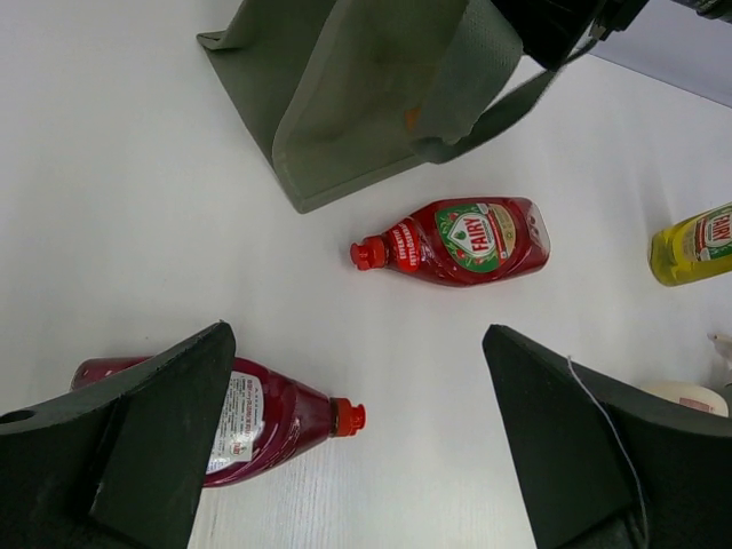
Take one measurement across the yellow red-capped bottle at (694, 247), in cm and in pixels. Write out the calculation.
Real size ≈ 7.9 cm
Edge pixels: (685, 219), (705, 278)
Apparent size = sqrt((705 - 685)^2 + (278 - 219)^2) = 62 px
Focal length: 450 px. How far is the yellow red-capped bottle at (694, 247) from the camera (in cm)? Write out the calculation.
Distance = focal length * real size / apparent size = 450 * 7.9 / 62 = 57.3 cm
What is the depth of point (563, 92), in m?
0.623
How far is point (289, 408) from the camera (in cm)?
32.5
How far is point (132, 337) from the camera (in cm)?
34.6
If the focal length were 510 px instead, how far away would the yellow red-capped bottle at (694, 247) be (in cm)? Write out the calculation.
Distance = focal length * real size / apparent size = 510 * 7.9 / 62 = 65.0 cm
